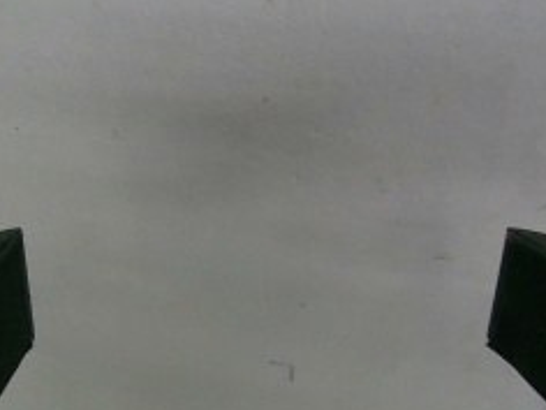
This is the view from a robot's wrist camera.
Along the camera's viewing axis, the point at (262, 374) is 15 centimetres out.
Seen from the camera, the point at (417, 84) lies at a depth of 13 centimetres.
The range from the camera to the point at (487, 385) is 14 centimetres.
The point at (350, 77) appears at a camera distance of 13 centimetres.
